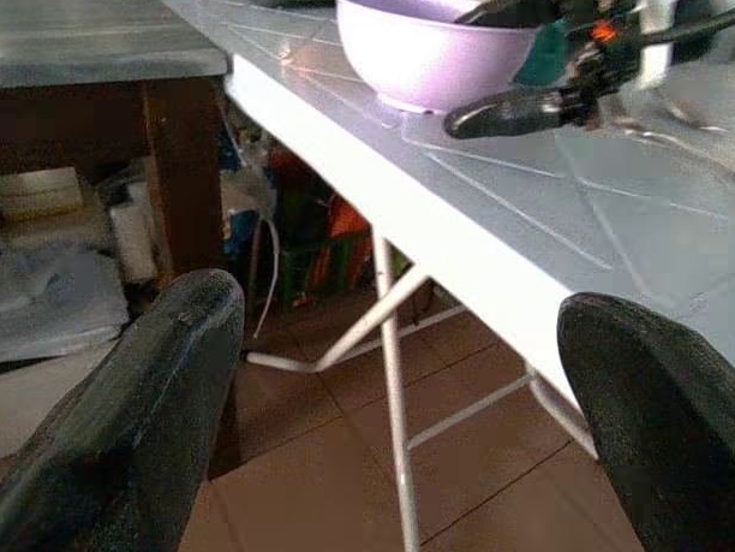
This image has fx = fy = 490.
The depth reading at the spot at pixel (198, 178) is 47.2 cm.
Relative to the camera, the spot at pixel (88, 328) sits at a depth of 74.9 cm.
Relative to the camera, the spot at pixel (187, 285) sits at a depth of 8.6 cm.
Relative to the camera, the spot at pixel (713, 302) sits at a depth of 19.9 cm.
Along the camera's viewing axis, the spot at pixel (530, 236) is 22.4 cm out.
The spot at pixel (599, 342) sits 8.6 cm from the camera.
